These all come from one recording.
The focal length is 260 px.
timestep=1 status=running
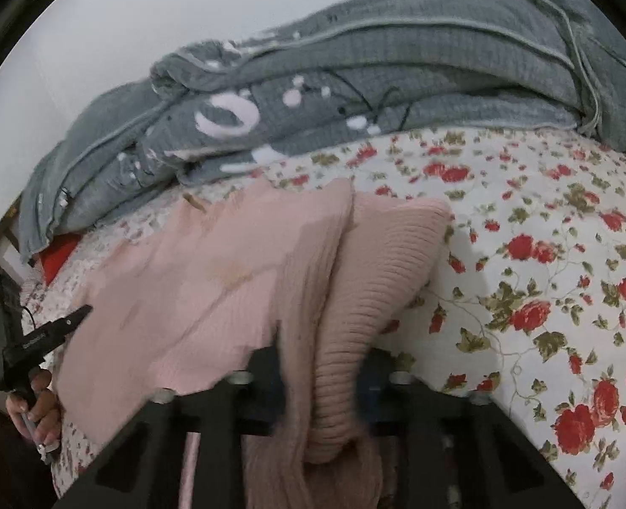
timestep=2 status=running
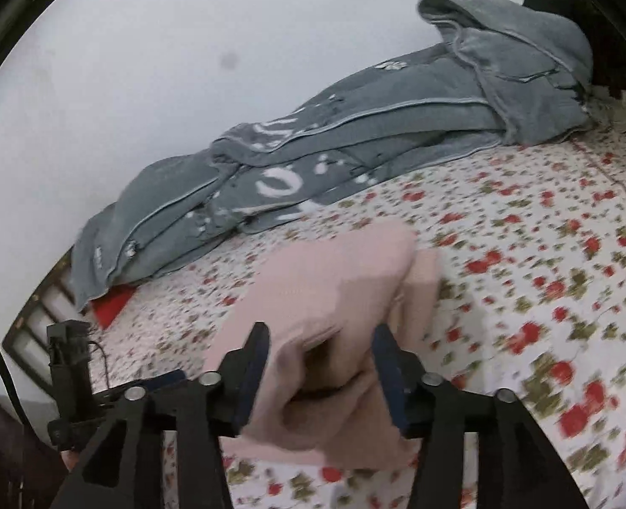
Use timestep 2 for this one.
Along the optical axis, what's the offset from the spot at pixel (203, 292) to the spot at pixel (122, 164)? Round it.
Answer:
Around 41 cm deeper.
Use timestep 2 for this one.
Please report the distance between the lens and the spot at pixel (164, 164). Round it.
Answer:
It's roughly 71 cm from the lens.
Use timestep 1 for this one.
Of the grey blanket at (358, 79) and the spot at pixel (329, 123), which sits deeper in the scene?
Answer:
That would be the spot at pixel (329, 123).
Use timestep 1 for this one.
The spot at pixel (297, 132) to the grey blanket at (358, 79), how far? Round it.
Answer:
It's about 10 cm.
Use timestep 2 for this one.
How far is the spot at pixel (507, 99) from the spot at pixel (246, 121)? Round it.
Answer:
My estimate is 74 cm.
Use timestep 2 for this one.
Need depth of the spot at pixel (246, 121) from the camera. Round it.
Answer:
76 cm.
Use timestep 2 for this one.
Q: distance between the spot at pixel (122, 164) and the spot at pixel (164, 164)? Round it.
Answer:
Roughly 47 cm.
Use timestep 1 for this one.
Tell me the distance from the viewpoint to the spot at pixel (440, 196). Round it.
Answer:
I'd estimate 17 cm.
